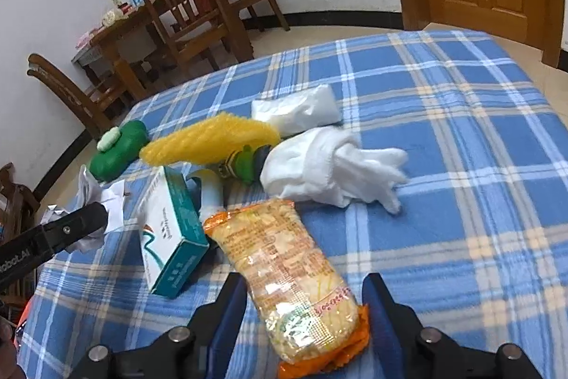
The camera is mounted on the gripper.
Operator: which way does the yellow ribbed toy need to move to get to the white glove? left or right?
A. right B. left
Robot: A
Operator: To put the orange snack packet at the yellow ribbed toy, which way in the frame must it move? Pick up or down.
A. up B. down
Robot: A
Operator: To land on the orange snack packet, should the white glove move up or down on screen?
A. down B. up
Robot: A
